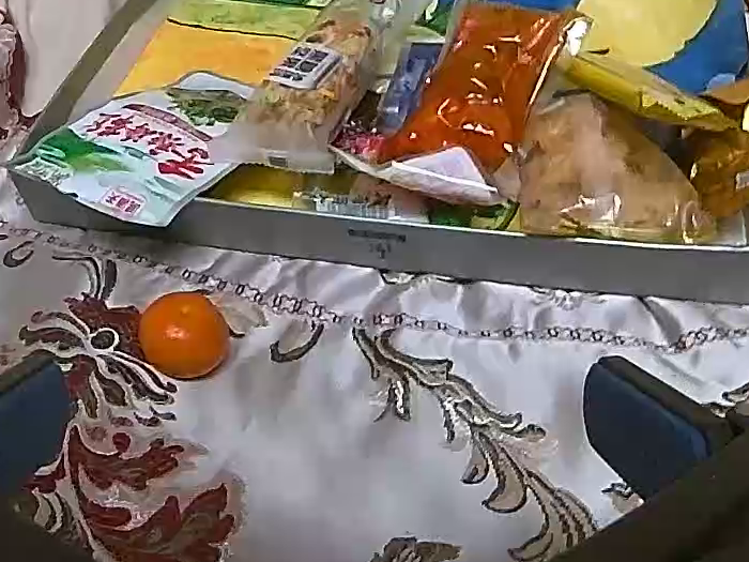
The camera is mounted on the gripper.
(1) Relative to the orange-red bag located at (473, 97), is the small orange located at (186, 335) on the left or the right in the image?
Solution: left
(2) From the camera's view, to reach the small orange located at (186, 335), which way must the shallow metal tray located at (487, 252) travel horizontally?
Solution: left
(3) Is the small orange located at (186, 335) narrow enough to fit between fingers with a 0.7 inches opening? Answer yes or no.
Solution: no
